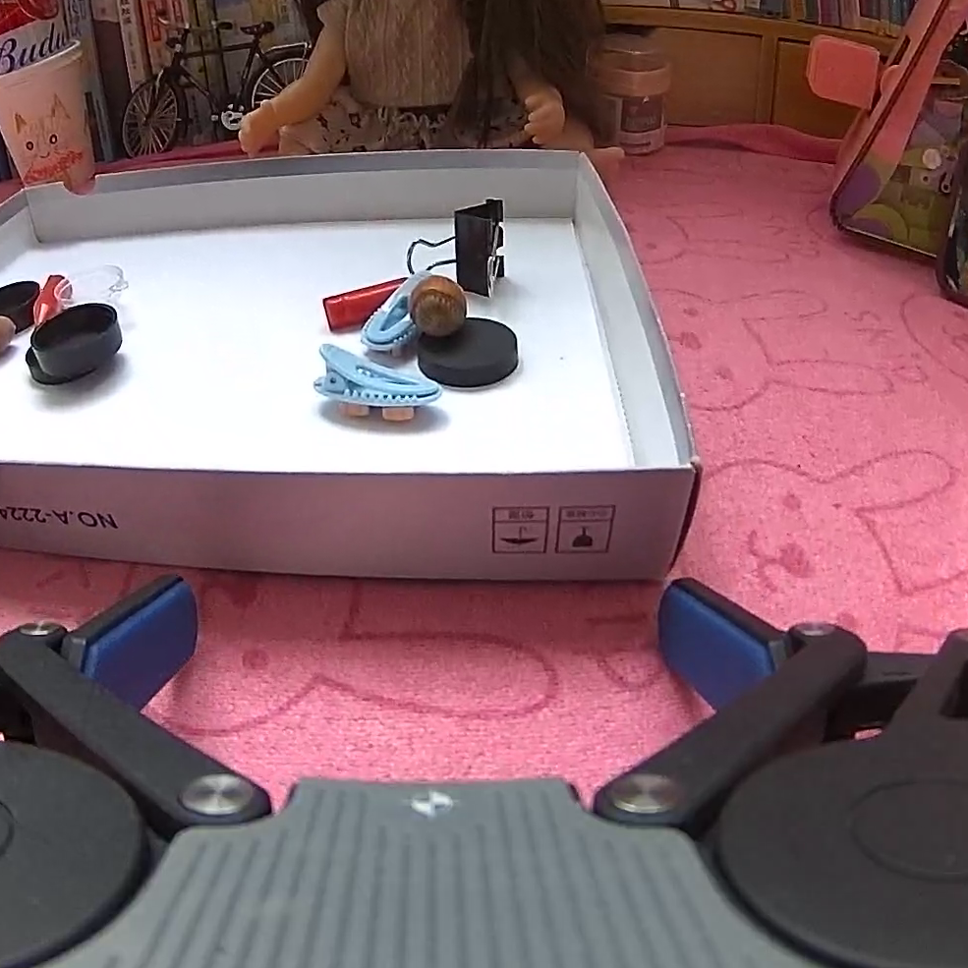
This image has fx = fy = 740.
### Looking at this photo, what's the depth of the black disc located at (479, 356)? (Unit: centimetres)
23.3

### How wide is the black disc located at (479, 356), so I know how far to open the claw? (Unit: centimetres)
3.2

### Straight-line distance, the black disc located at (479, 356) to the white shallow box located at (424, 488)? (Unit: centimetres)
9.1

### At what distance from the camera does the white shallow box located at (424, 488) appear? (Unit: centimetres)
15.0

